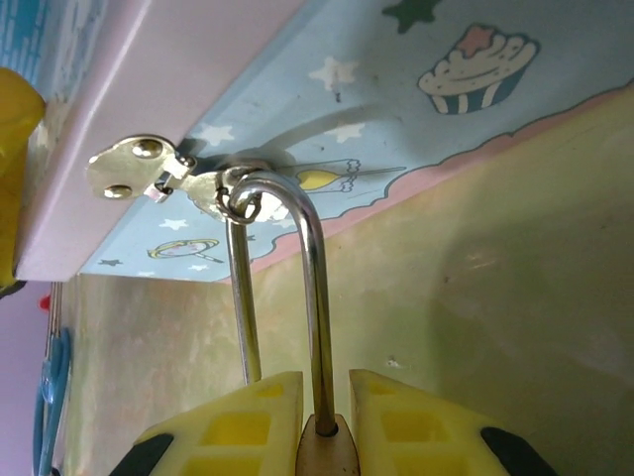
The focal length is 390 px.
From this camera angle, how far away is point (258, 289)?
0.490ft

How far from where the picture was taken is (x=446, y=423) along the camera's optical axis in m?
0.068

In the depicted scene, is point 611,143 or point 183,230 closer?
point 611,143

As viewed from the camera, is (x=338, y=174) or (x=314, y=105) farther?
(x=338, y=174)

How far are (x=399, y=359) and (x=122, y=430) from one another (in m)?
0.230

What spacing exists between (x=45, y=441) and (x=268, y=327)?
39.3cm

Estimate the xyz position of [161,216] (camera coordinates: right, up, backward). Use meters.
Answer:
(-0.040, 0.006, -0.098)

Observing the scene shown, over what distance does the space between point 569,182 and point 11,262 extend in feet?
0.488

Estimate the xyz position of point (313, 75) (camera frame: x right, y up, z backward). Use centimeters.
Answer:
(-0.1, 2.6, -6.1)

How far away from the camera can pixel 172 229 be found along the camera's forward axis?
0.351 ft

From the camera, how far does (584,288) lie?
0.070 metres

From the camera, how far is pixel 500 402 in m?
0.078

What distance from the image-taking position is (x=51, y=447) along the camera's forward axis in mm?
367

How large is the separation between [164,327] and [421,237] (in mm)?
169

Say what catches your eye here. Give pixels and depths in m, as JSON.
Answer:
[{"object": "small shiny metal hasp", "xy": [139, 164], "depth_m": 0.072}, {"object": "pale green marbled table", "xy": [495, 297], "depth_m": 0.081}, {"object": "small padlock", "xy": [315, 317], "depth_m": 0.083}, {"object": "pastel blue cartoon-printed tin", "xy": [396, 89], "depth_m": 0.066}]

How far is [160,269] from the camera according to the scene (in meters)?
0.137

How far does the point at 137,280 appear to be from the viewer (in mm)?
262
